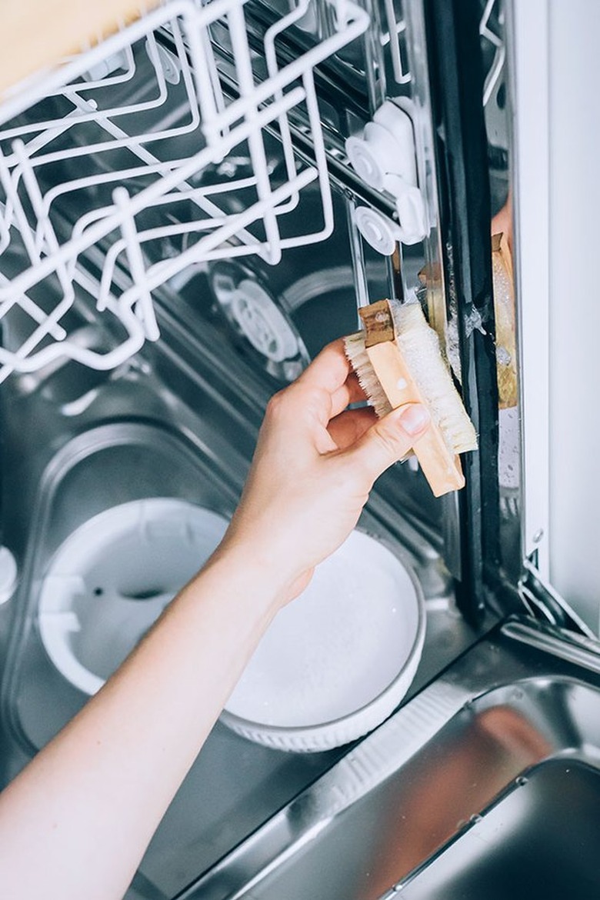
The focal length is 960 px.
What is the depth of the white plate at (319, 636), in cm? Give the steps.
Edges: (383, 543), (261, 746)
Actual span ≈ 21.3 cm
Apparent span = √((383 − 261)² + (746 − 543)²) = 237 px
Distance from the camera = focal length × actual span / apparent span = 960 × 21.3 / 237 = 86.3 cm
